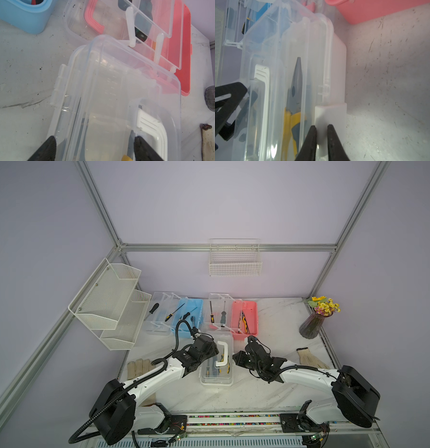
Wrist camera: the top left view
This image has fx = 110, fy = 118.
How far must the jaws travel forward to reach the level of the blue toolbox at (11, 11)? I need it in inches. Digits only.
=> 4.3
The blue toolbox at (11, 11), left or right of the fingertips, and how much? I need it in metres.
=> left: 0.115
